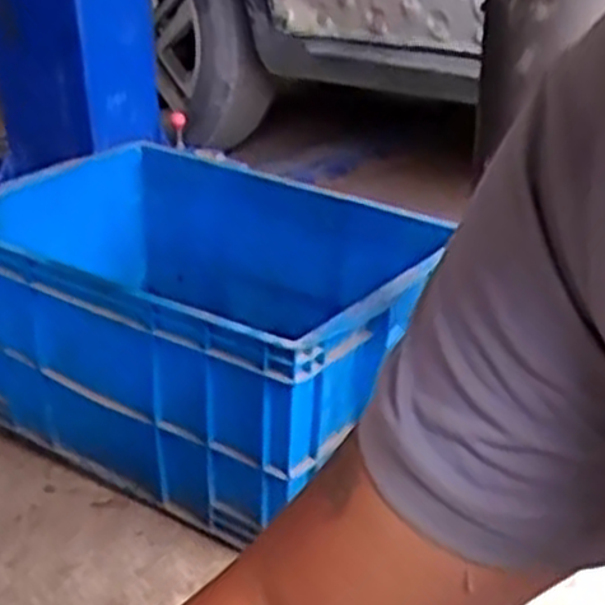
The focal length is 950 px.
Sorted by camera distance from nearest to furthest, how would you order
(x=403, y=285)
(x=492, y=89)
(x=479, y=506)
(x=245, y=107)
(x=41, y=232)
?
(x=479, y=506)
(x=492, y=89)
(x=403, y=285)
(x=41, y=232)
(x=245, y=107)

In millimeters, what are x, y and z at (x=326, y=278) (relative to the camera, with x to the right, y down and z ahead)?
(32, -32, 1337)

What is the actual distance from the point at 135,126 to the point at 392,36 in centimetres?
61.5

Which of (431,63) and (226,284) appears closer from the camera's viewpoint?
(226,284)

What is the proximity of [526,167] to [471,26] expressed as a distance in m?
1.77

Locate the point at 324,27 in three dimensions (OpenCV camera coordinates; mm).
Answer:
(43, -592, 2164)

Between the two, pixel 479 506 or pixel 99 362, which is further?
pixel 99 362

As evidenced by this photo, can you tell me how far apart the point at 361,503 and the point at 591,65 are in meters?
0.17

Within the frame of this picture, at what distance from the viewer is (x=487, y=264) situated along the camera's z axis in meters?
0.30

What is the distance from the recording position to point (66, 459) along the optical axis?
123.6cm

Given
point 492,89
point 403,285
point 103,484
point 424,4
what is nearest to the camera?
point 492,89

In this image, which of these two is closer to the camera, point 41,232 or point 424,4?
point 41,232

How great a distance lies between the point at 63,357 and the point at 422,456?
88.9cm

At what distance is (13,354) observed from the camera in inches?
46.59

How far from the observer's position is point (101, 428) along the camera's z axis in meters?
1.14

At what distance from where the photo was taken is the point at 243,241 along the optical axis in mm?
1429

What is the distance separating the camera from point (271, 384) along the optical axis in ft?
3.21

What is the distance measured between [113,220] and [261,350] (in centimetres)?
59.8

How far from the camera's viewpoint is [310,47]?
2184 millimetres

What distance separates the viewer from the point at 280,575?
36.4cm

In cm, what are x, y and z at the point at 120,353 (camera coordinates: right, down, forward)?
(-20.9, 5.8, 108.4)

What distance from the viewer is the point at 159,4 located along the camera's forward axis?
7.660 feet

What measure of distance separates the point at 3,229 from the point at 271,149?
1.14 meters
